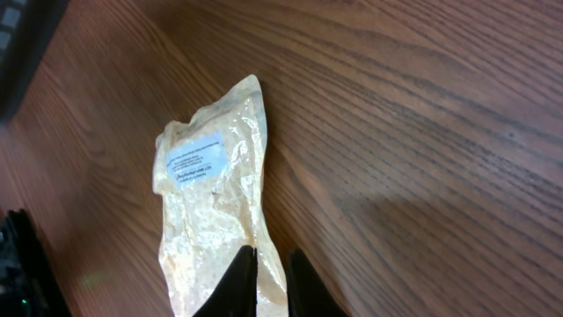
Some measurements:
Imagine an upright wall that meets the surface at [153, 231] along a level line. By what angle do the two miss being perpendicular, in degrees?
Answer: Around 0°.
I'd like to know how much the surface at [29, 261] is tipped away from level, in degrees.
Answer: Around 74°.
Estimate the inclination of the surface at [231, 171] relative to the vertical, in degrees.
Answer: Around 71°.
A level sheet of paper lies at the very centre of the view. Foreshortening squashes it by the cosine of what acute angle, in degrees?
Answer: Around 27°.
